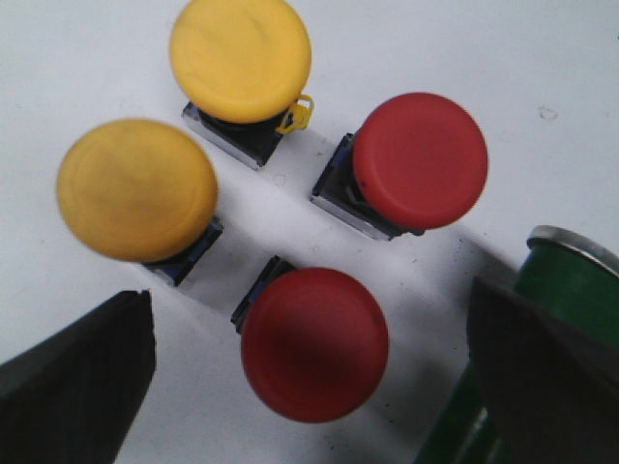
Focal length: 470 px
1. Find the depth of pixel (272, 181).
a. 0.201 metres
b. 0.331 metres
a
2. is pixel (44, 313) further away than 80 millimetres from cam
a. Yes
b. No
a
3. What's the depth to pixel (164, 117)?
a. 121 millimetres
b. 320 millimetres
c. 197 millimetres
c
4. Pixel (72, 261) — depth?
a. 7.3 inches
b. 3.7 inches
a
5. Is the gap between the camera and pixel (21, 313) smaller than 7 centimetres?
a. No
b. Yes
a
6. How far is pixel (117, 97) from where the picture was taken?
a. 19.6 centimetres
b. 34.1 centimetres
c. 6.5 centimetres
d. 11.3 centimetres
a
